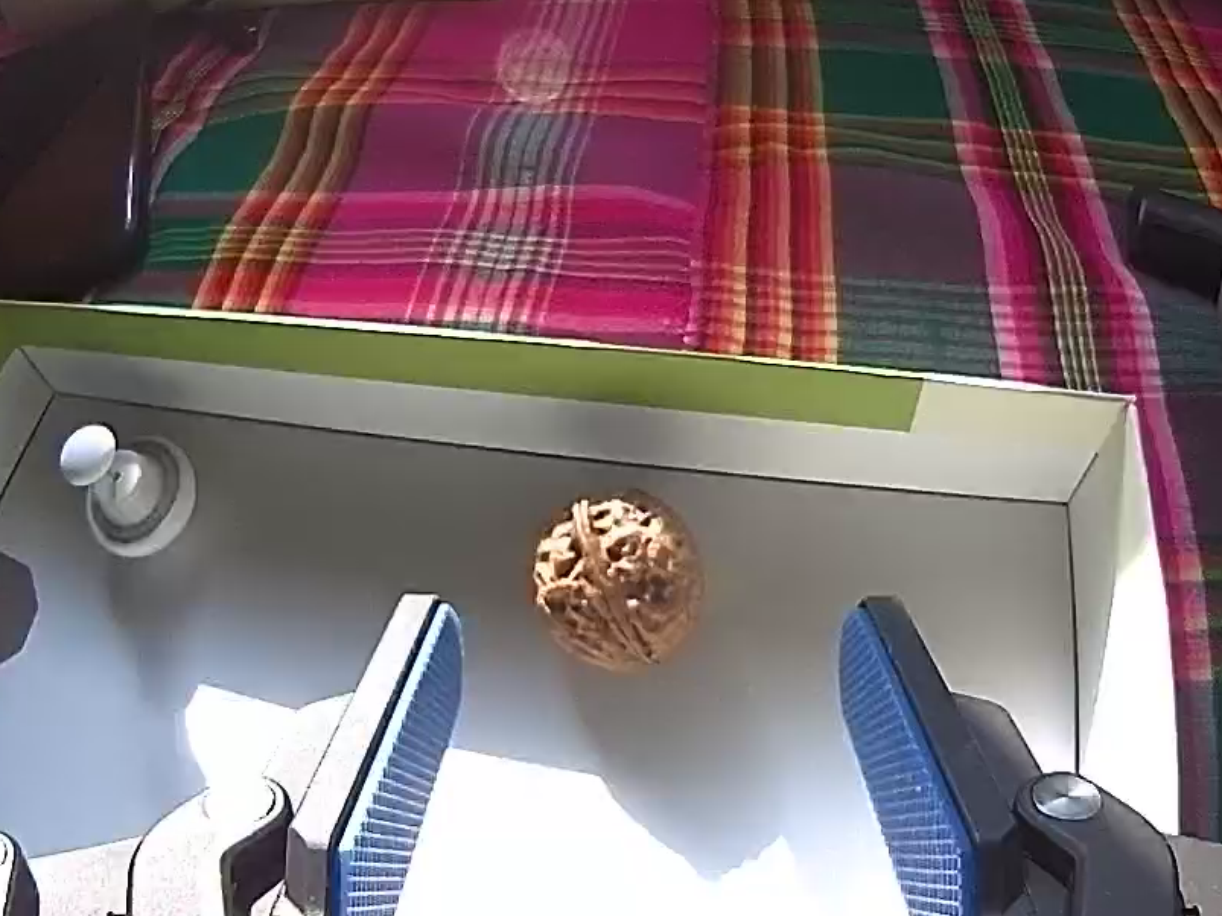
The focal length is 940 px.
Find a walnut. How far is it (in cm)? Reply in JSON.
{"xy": [620, 577], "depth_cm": 14.1}
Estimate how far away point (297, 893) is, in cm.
6.9
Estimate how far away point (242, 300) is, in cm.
21.4
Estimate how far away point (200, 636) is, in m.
0.161
